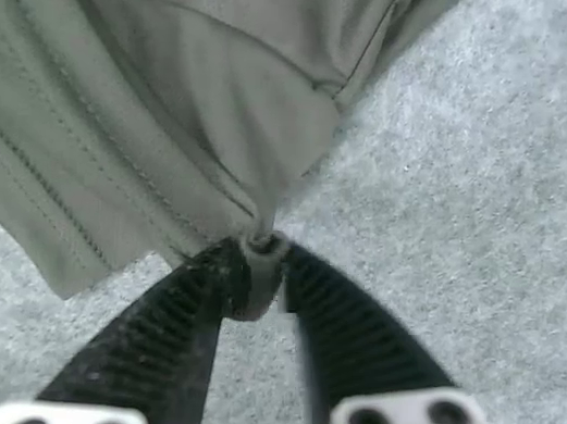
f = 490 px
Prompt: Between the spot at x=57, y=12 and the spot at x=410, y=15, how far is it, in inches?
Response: 4.0 inches.

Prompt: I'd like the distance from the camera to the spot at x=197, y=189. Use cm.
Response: 15.3 centimeters.

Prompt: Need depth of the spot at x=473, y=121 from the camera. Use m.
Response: 0.170 meters.

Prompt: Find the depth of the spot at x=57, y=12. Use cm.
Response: 13.3 centimeters.

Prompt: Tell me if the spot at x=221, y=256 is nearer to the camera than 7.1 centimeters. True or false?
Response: False.

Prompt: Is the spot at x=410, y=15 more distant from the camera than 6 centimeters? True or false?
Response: True.

